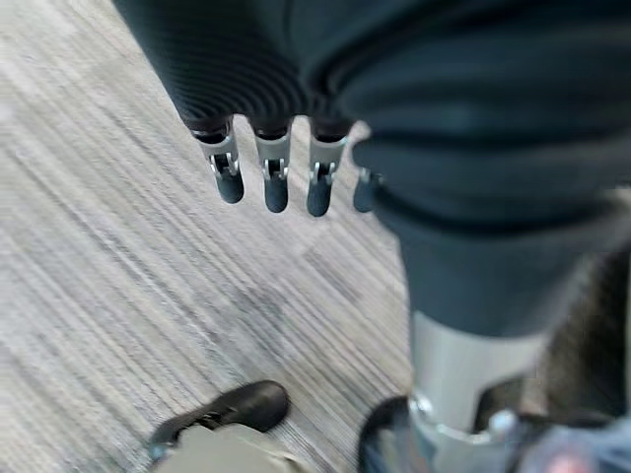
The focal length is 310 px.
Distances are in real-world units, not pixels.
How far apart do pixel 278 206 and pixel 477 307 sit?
15.4 cm

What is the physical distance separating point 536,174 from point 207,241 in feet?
1.444

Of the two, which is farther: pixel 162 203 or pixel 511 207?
pixel 162 203

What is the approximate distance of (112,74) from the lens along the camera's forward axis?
46.0 cm

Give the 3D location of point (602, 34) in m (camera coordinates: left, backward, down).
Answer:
(-0.037, -0.039, -0.029)

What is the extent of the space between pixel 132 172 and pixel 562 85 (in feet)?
1.661

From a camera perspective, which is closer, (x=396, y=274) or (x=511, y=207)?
(x=511, y=207)

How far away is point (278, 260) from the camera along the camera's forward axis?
45.6 cm

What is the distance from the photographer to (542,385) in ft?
1.621

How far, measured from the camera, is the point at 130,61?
0.471 m

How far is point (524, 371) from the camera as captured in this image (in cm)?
7.5

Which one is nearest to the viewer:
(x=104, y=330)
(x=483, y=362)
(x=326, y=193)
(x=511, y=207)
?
(x=511, y=207)

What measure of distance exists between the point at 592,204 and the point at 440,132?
0.030 metres

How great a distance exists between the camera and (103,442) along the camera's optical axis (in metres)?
0.364

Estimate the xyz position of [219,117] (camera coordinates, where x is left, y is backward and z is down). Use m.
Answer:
(0.032, -0.098, -0.043)

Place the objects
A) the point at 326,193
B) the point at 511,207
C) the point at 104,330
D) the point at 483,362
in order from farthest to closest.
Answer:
the point at 104,330 > the point at 326,193 > the point at 483,362 > the point at 511,207

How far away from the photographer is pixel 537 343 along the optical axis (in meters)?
0.072

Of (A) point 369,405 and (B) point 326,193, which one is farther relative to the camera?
(A) point 369,405

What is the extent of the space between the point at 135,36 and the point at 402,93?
0.192 ft

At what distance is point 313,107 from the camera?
0.264 ft

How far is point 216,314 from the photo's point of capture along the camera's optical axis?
1.393 ft

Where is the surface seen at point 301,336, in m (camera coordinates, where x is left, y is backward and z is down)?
(0.030, -0.440, 0.117)

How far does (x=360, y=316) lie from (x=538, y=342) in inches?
15.62
